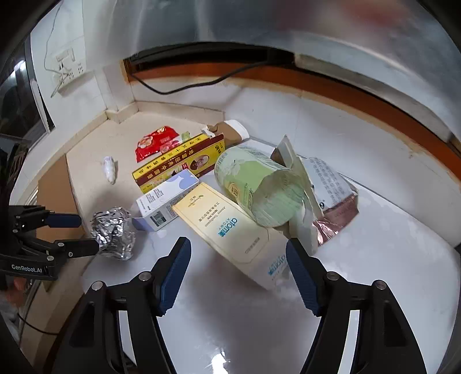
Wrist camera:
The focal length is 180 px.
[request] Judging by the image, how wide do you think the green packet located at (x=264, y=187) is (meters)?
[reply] Approx. 0.054 m
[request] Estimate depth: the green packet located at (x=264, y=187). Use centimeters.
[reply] Approx. 14.9 cm
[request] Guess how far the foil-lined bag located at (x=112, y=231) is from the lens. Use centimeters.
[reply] Approx. 16.8 cm
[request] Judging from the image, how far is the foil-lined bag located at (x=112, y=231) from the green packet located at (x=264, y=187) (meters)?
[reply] Approx. 0.174 m
